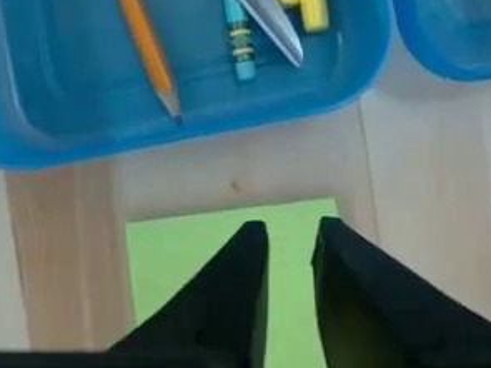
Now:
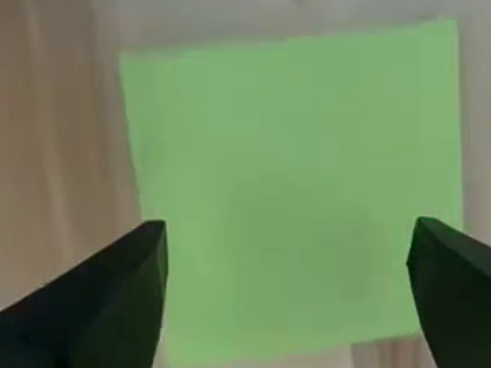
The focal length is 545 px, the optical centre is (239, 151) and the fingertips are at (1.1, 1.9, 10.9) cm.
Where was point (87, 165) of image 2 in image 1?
[104, 289]
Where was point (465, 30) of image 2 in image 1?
[347, 205]
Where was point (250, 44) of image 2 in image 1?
[206, 217]
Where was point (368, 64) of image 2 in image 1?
[283, 227]
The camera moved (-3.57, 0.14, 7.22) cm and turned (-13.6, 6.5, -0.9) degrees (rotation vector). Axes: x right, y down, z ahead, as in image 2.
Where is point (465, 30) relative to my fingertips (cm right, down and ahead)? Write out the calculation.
Same point in image 1: (347, 205)
Lens distortion: small
Without the rotation = (347, 205) rotated by (13.6, -6.5, 0.9) degrees = (284, 76)
Disparity in x = 284 - 465 = -181 px
Pixels from centre = 284 - 239 = 45 px
Depth = (focal length * move right - pixels from centre * move ahead) / disparity = (545 * (-3.57) - 45 * 7.22) / (-181) = (-1945.65 - 324.9) / (-181) = -2270.55 / (-181) = 12.5 cm
Right of the camera = (x - centre x) * depth / focal length = (465 - 239) * 12.5 / 545 = 5.2 cm
Down from the camera = (y - centre y) * depth / focal length = (30 - 151) * 12.5 / 545 = -2.8 cm
Offset = (right, down, depth) - fingertips = (5.2, -2.8, 12.5) - (1.1, 1.9, 10.9) = (4.1, -4.7, 1.6) cm
Would closing now pinch that exact spot? no
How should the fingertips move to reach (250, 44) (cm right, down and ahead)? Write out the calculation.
Same point in image 1: (206, 217)
Lens distortion: small
Without the rotation = (206, 217) rotated by (13.6, -6.5, 0.9) degrees = (143, 86)
Disparity in x = 143 - 250 = -107 px
Pixels from centre = 143 - 239 = -96 px
Depth = (focal length * move right - pixels from centre * move ahead) / disparity = (545 * (-3.57) - (-96) * 7.22) / (-107) = (-1945.65 - (-693.12)) / (-107) = -1252.53 / (-107) = 11.7 cm
Right of the camera = (x - centre x) * depth / focal length = (250 - 239) * 11.7 / 545 = 0.2 cm
Down from the camera = (y - centre y) * depth / focal length = (44 - 151) * 11.7 / 545 = -2.3 cm
Offset = (right, down, depth) - fingertips = (0.2, -2.3, 11.7) - (1.1, 1.9, 10.9) = (-0.9, -4.2, 0.8) cm
Would closing now pinch that exact spot? no
